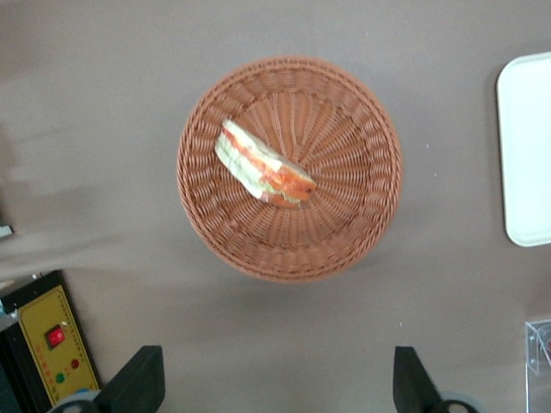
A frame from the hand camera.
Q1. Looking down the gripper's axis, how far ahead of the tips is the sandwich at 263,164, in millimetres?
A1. 333mm

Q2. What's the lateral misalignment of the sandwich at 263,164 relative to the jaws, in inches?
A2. Left: 1.7in

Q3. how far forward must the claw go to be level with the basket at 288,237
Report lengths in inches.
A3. 16.2in

